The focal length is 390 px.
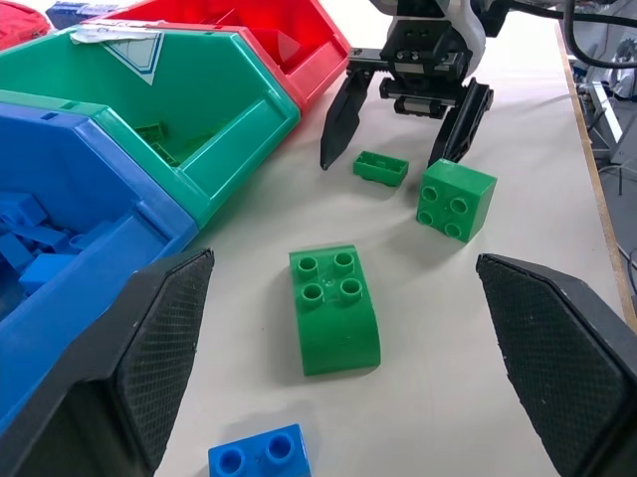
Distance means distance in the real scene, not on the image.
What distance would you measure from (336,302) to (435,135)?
18.1cm

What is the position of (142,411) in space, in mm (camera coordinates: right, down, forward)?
(-28, 28, 63)

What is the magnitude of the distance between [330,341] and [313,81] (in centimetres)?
21.4

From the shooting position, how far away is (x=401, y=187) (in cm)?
24.9

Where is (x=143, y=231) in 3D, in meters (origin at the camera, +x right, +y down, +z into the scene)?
(-0.076, -0.004, 0.171)

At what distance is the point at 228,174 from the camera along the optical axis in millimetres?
215

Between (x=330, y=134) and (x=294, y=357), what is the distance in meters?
0.154

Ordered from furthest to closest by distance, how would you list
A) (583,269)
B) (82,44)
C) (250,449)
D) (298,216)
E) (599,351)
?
1. (82,44)
2. (298,216)
3. (583,269)
4. (250,449)
5. (599,351)

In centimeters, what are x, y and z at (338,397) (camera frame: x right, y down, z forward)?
(0.8, 6.2, 15.4)

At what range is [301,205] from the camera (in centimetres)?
24.3

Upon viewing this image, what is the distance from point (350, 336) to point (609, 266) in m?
0.137

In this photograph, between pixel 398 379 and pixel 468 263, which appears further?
pixel 468 263

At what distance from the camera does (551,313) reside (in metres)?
0.074

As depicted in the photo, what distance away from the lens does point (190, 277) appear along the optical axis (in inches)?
3.41

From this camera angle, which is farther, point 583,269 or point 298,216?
point 298,216

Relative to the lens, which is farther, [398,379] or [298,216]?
[298,216]

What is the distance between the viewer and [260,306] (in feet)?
0.624

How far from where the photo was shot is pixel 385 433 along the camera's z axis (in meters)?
0.142

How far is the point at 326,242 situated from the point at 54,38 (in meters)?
0.248

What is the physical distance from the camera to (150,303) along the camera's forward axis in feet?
0.227

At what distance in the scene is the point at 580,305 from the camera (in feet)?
0.230

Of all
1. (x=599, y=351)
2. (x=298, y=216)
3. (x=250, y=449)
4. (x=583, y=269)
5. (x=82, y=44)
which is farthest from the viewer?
(x=82, y=44)

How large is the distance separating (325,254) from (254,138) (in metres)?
0.096
